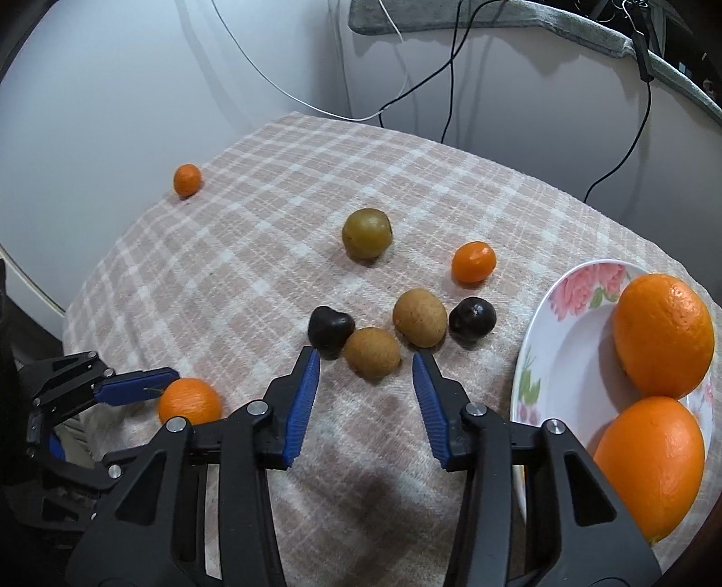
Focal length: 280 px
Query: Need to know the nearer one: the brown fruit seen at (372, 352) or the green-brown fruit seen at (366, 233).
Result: Pretty sure it's the brown fruit.
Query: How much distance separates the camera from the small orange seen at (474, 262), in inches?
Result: 6.0 in or so.
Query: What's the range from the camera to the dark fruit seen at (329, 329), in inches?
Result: I'd estimate 5.4 in.
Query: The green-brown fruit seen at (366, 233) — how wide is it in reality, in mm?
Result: Probably around 32 mm.
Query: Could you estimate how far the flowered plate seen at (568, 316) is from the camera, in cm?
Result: Around 11.7 cm.
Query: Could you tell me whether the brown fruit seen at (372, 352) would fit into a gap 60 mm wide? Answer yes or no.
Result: Yes
